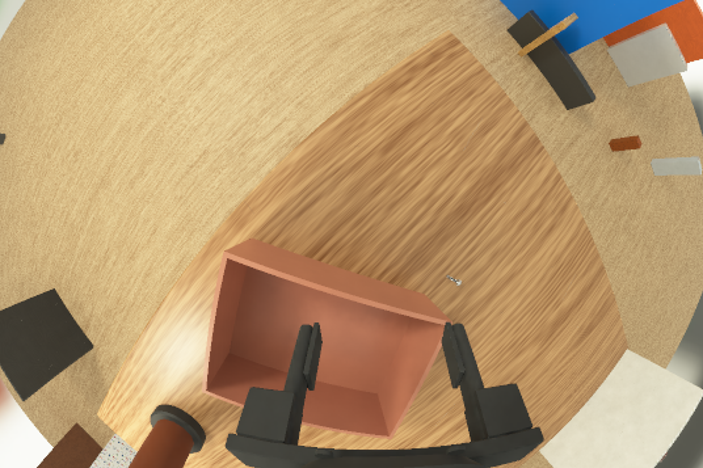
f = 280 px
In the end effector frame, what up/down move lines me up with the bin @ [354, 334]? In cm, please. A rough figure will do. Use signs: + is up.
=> -13
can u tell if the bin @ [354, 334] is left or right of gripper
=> left
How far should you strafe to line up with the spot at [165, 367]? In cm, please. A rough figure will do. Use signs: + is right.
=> -27
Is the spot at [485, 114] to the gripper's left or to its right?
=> right
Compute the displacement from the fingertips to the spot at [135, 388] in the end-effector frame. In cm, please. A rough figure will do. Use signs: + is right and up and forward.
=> [-35, -22, 4]
